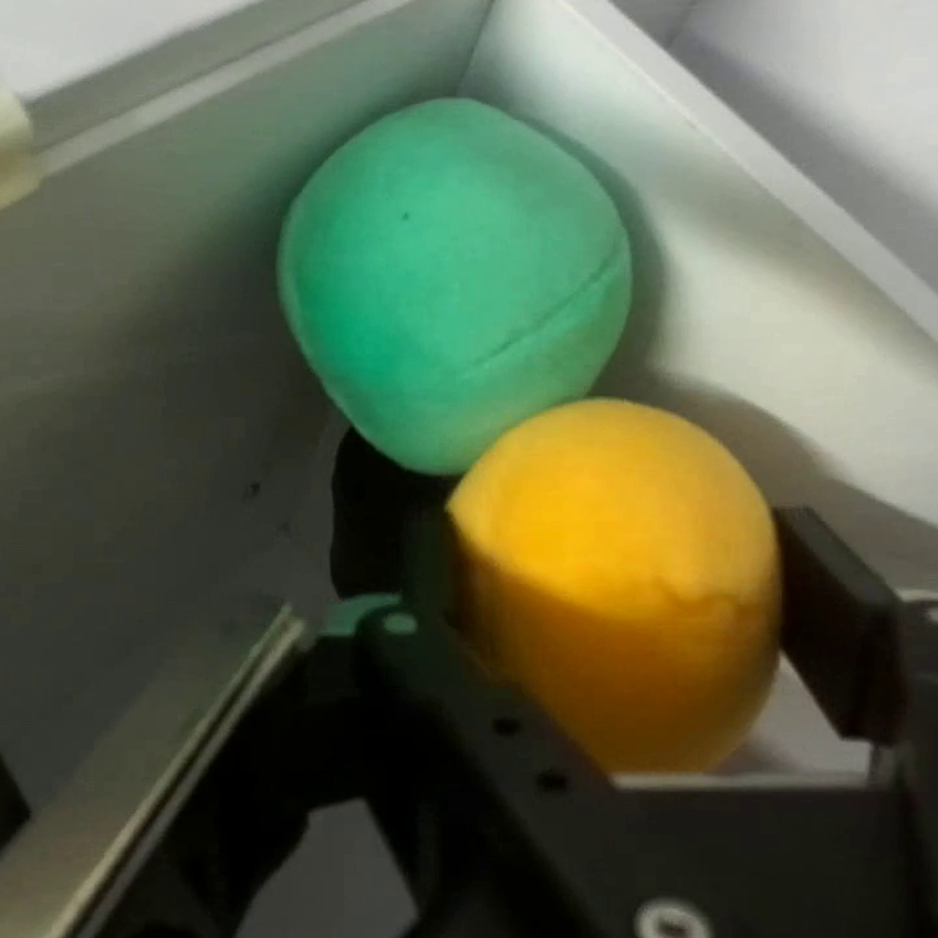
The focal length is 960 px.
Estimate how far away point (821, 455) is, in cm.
17.9
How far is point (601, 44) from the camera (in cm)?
16.7
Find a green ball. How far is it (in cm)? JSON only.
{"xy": [455, 279], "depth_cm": 15.7}
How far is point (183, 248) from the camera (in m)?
0.162
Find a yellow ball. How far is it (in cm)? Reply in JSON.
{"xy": [618, 588], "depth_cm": 13.6}
